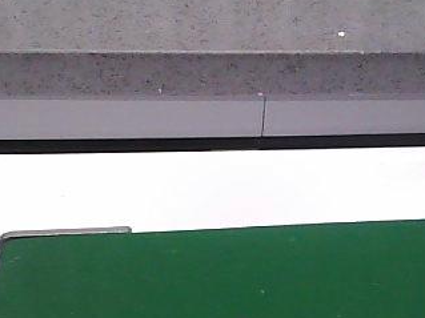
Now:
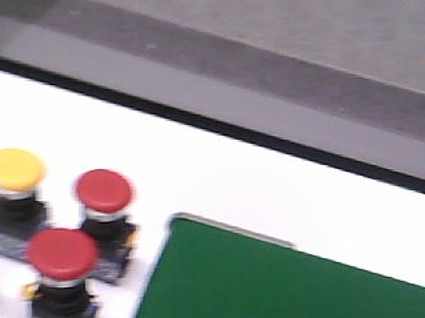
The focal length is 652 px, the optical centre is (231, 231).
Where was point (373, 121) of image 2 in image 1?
[193, 94]
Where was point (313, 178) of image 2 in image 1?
[156, 167]
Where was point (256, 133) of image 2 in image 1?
[88, 140]
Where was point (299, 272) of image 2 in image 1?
[140, 254]
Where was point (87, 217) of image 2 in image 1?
out of view
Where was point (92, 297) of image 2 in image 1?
out of view
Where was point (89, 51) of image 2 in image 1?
out of view
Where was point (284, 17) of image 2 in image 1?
[76, 19]
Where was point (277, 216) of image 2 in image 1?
[127, 212]
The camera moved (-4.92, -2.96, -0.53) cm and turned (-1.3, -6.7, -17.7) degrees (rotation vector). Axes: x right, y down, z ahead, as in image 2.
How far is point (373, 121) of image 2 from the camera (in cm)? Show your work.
Match in image 1: (193, 94)
Lens distortion: small
With the camera's turn undone = (193, 94) rotated by (1.3, 6.7, 17.7) degrees = (314, 85)
Parallax in x = 314 - 373 = -59 px
Pixels from centre = 314 - 231 = 83 px
Depth = (focal length * move right - pixels from centre * move ahead) / parallax = (652 * (-4.92) - 83 * (-0.53)) / (-59) = (-3207.84 - (-43.99)) / (-59) = -3163.85 / (-59) = 53.6 cm
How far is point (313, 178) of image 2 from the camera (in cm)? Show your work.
Match in image 1: (156, 167)
Lens distortion: small
With the camera's turn undone = (156, 167) rotated by (1.3, 6.7, 17.7) degrees = (256, 144)
Parallax in x = 256 - 313 = -57 px
Pixels from centre = 256 - 231 = 25 px
Depth = (focal length * move right - pixels from centre * move ahead) / parallax = (652 * (-4.92) - 25 * (-0.53)) / (-57) = (-3207.84 - (-13.25)) / (-57) = -3194.59 / (-57) = 56.0 cm
